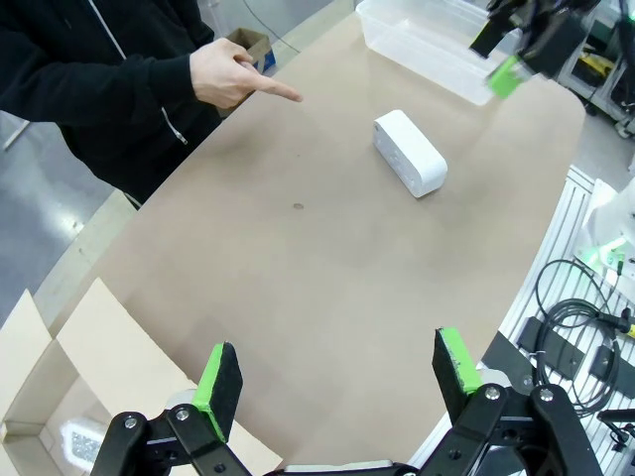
Operator: Give the pixel coordinates of a white block. Don't guess: give unknown if it isn't shown.
Robot: (410, 151)
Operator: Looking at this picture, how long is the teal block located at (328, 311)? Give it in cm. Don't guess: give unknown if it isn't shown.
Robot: unknown
